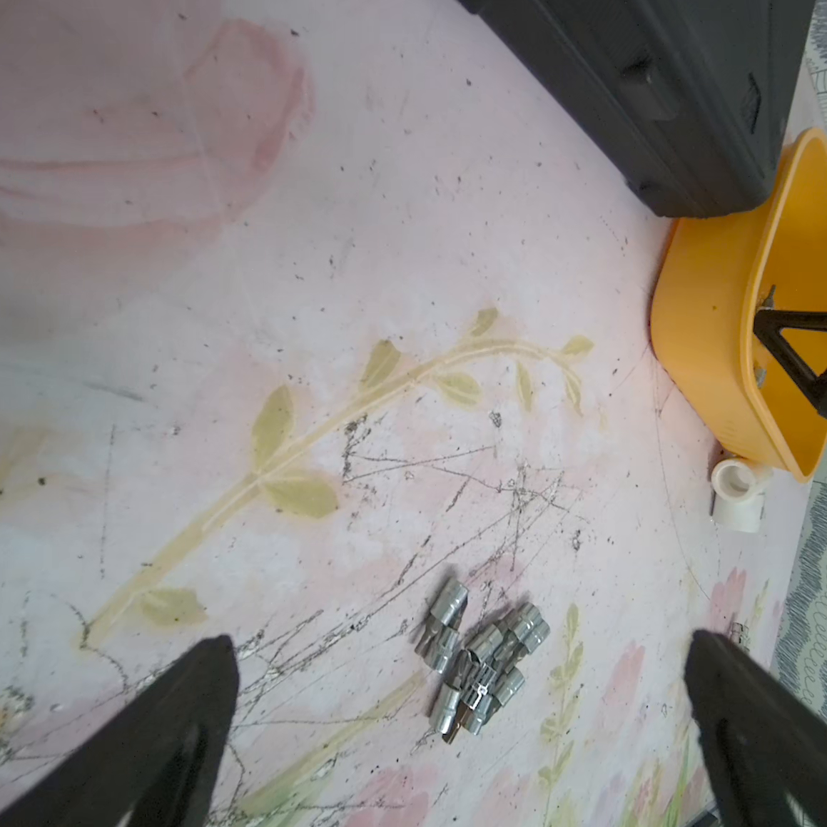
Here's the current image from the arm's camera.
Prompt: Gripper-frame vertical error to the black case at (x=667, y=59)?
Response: up by 11.1 centimeters

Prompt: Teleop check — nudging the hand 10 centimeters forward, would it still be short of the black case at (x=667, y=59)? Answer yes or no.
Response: yes

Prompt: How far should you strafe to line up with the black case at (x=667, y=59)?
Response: right by 7.8 centimeters

